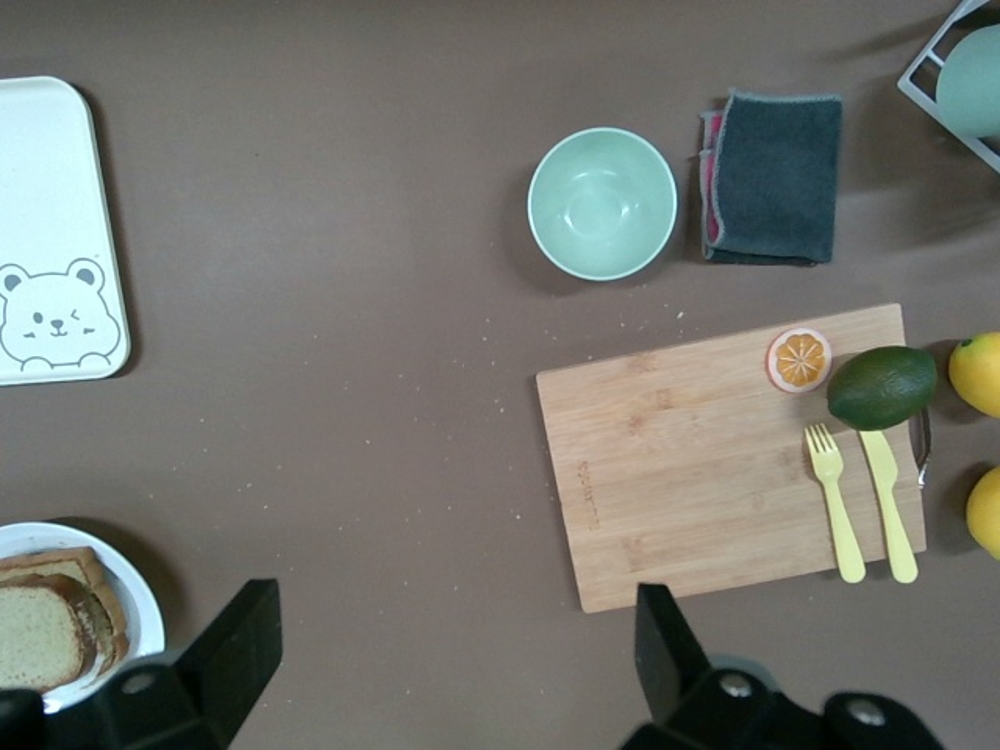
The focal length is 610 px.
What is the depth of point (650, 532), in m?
0.570
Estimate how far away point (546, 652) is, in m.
0.606
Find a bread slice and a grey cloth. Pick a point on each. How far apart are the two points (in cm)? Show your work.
Bread slice: at (47, 628), depth ≈ 55.0 cm
Grey cloth: at (769, 186), depth ≈ 51.7 cm
Offset in the image plane ≈ 75.8 cm
Depth offset = 55.0 − 51.7 = 3.3 cm
Total distance = √(offset in the image plane² + depth offset²) = √(75.8² + 3.3²) = 75.9 cm
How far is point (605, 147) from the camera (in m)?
0.499
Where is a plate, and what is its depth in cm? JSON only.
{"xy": [136, 625], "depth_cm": 59.2}
